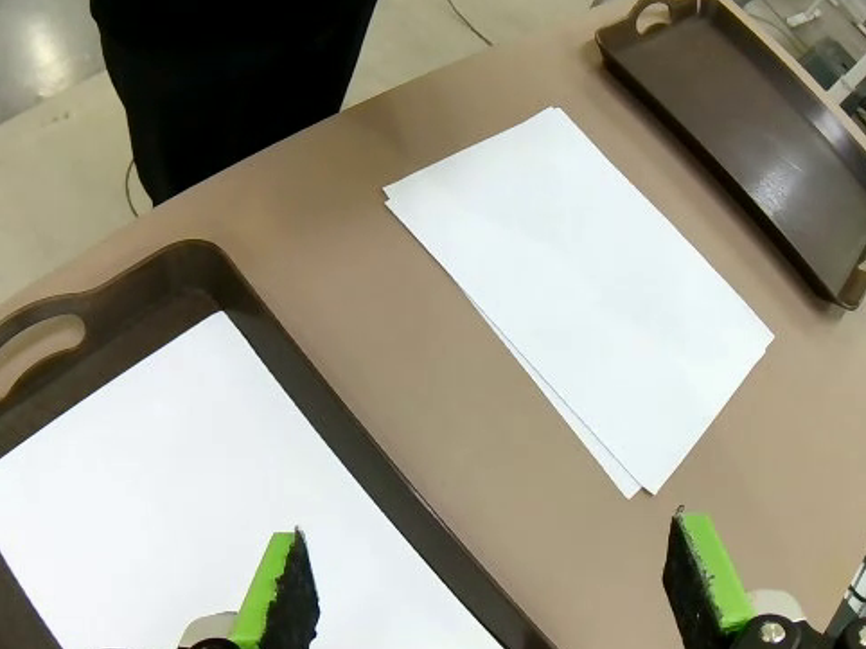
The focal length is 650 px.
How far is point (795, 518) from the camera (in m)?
0.48
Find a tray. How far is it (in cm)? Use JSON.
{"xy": [710, 78], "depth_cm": 67.8}
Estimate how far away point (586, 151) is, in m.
0.57
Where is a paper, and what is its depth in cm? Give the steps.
Position in the image: (613, 311)
Edge pixels: (477, 145), (707, 424)
Size in pixels = √((707 - 477)² + (424 - 145)²) = 362 px
Real size ≈ 29.8 cm
Depth = focal length × real size / size in pixels = 650 × 29.8 / 362 = 53.5 cm
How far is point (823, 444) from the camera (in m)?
0.52
